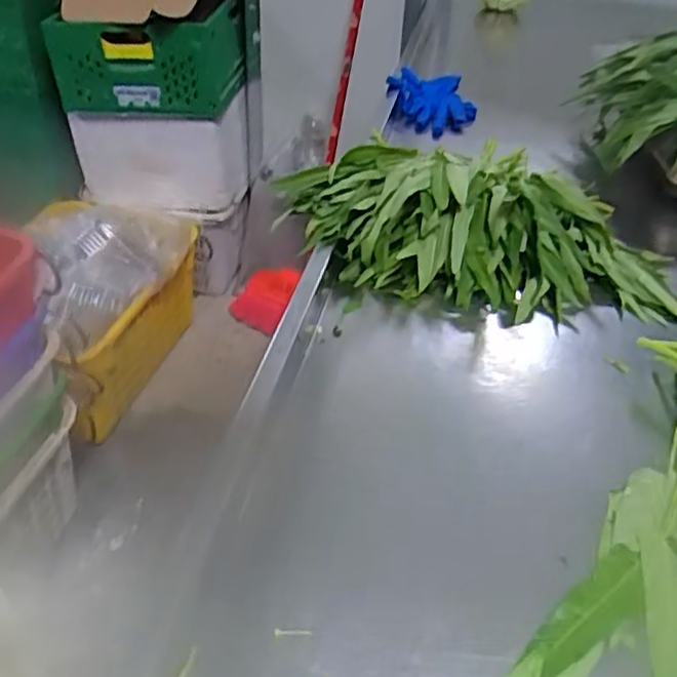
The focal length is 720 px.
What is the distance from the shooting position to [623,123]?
1.074 metres

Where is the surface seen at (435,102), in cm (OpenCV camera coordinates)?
(15.9, -38.8, 117.8)

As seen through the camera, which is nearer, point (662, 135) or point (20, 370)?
point (662, 135)

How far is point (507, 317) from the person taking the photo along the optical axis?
0.798m

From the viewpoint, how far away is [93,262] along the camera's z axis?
1.567 metres

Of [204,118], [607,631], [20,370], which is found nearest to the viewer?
[607,631]

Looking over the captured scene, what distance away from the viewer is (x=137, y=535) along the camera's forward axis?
152.2 centimetres

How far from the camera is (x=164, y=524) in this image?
1519 millimetres

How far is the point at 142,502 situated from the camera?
60.04 inches

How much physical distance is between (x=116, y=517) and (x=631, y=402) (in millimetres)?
1164

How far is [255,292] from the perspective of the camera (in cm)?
186.9

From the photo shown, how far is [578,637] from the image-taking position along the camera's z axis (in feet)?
1.632

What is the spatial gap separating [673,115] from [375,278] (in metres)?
0.517

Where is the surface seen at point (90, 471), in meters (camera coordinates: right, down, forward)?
(-0.582, 0.312, 1.689)

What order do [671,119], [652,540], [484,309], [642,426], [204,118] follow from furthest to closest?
[204,118], [671,119], [484,309], [642,426], [652,540]

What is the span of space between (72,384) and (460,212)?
919 mm

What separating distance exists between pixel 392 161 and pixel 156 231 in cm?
88.0

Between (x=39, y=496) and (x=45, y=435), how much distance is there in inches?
5.24

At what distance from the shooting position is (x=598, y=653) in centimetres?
49.2

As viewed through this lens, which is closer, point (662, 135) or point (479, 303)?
point (479, 303)

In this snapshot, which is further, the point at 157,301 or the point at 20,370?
the point at 157,301

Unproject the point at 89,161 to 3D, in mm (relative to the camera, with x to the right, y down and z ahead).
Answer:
(-641, -456, 1850)

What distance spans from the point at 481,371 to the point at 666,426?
180 mm
